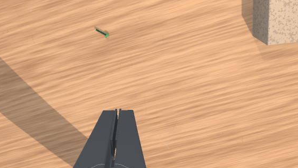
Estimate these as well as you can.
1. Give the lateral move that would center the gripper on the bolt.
Left 1.7 in
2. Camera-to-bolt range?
13.9 in
